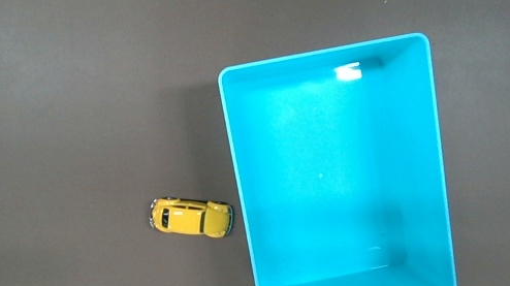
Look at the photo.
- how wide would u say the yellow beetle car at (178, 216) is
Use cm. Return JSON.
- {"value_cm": 4.4}
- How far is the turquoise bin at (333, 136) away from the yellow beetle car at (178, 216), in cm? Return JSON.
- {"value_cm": 24.0}
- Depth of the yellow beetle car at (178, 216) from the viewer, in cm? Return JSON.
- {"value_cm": 53.1}
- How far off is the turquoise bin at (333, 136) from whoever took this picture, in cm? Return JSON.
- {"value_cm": 55.3}
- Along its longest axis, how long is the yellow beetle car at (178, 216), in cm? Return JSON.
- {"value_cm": 11.3}
